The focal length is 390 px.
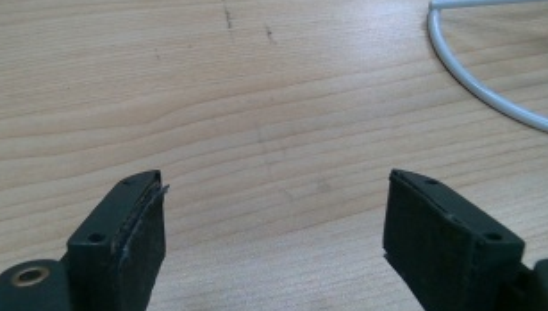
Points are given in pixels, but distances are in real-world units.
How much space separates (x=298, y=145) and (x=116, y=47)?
11.8cm

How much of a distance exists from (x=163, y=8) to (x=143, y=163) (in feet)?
0.37

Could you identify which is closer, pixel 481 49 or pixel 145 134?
pixel 145 134

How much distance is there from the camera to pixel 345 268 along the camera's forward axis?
0.15m

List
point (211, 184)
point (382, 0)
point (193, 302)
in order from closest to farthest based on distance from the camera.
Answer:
point (193, 302), point (211, 184), point (382, 0)

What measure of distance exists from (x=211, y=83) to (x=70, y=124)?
7.2cm

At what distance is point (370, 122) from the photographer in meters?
0.19

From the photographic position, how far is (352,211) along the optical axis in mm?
162

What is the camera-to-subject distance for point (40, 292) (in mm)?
58

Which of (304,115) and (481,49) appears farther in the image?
(481,49)

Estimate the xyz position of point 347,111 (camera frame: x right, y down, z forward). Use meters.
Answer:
(0.035, -0.021, 0.192)

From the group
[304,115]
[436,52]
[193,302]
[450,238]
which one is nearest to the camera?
[450,238]

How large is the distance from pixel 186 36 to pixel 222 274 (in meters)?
0.14

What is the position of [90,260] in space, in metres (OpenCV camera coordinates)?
(-0.032, 0.018, 0.064)

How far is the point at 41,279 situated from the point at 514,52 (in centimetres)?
24.6

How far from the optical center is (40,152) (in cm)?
16.8

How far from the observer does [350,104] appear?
0.642 feet

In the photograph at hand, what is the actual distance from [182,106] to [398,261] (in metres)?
0.13

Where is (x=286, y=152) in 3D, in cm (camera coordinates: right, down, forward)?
(0.5, -0.1, 17.6)

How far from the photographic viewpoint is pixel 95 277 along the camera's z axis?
0.07 meters

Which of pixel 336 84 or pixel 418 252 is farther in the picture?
pixel 336 84

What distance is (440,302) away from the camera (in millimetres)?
82

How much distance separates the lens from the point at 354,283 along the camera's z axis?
0.14 meters
